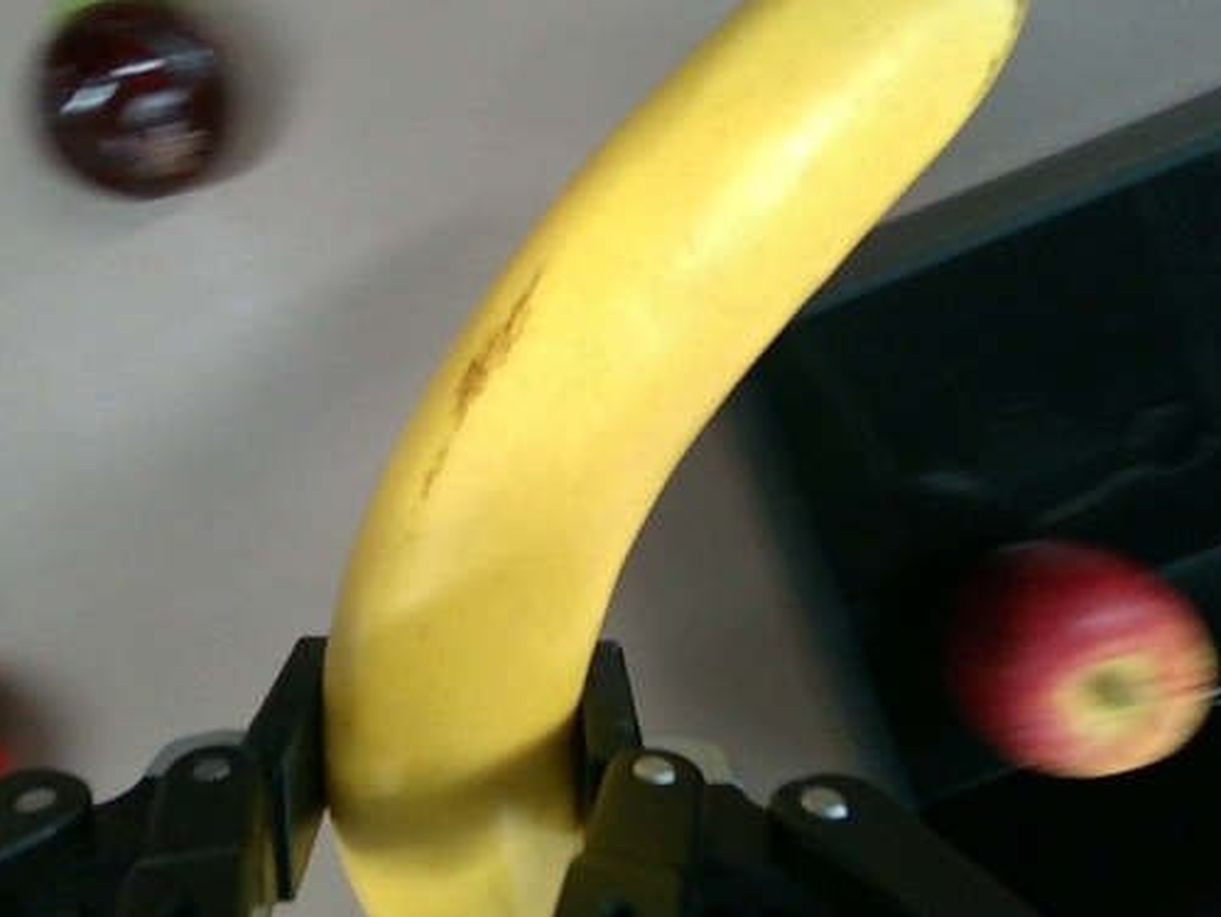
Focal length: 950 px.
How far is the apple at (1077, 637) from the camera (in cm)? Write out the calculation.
True size ≈ 7.3 cm
Endpoints: (1077, 545), (1077, 778)
Size in the image = 778 − 545 = 233 px
Distance = focal length × true size / size in the image = 950 × 7.3 / 233 = 29.8 cm
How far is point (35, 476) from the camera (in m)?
0.342
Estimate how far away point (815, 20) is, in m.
0.120
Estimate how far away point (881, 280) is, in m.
0.335
